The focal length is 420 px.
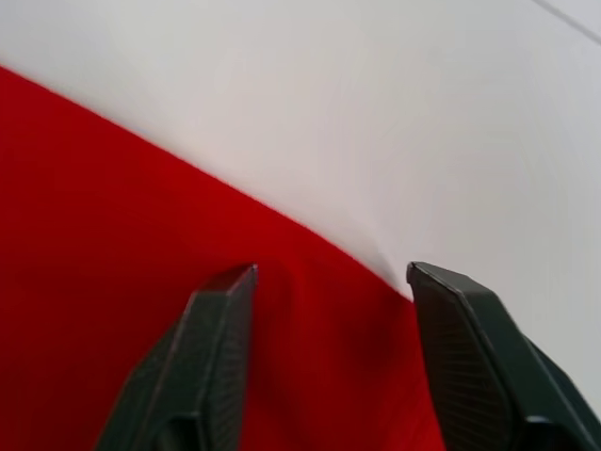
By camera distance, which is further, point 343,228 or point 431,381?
point 343,228

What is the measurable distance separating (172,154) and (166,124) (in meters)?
0.01

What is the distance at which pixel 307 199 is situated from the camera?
0.11 meters

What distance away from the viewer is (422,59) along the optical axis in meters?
0.14

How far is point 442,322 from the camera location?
7.5 centimetres

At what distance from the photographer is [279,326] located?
0.09 metres

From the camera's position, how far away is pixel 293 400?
8.7cm

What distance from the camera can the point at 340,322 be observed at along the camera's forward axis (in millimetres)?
96

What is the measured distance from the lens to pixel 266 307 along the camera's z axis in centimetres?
9.5

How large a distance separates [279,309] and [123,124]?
62mm

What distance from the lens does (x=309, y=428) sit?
0.277 feet

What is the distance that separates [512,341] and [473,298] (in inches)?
0.40

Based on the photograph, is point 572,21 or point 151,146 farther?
point 572,21

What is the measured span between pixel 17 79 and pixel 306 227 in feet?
0.25

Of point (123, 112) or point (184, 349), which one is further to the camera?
point (123, 112)

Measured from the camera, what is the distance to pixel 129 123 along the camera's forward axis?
108mm

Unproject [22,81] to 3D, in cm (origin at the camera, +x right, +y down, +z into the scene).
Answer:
(-6.5, -3.4, 9.9)

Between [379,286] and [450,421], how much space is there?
0.119 feet

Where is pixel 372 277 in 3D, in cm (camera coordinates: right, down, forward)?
(1.8, 1.3, 10.1)

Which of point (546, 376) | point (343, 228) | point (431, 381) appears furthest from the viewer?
point (343, 228)

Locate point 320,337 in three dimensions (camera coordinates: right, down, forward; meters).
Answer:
(0.005, 0.025, 0.094)

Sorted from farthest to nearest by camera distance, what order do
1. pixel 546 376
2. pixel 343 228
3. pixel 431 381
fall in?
1. pixel 343 228
2. pixel 431 381
3. pixel 546 376
